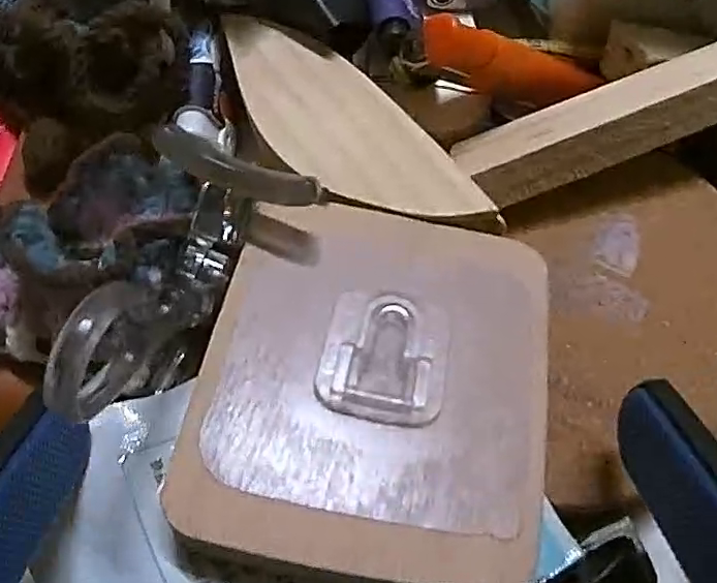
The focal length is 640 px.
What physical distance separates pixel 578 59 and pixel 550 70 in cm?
3.5

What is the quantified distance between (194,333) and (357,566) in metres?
0.06

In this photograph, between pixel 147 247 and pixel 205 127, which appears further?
pixel 205 127

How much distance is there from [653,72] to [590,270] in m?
0.05

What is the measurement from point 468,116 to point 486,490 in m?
0.10

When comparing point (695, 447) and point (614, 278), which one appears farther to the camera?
point (614, 278)

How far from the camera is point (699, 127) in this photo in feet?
0.44

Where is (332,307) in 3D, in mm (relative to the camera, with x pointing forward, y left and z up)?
(118, 5, -3)

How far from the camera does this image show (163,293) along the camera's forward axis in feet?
0.39

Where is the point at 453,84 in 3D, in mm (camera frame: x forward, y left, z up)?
(153, -24, 52)

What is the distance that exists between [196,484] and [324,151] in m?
0.08

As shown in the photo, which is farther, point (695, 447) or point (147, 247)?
point (147, 247)

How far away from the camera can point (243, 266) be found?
122mm

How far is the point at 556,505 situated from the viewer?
0.396 ft

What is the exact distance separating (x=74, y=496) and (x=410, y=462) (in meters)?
0.06

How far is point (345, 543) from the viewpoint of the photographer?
0.314 feet

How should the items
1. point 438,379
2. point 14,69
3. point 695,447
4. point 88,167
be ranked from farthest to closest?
point 14,69 → point 88,167 → point 438,379 → point 695,447

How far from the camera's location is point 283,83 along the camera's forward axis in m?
0.15

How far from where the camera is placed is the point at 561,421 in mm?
128

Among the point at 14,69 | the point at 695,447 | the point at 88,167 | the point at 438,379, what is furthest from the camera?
the point at 14,69

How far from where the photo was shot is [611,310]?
0.446ft

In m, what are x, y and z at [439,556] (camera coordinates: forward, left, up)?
(0.096, -0.013, -0.043)

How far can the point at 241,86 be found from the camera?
15.4 centimetres
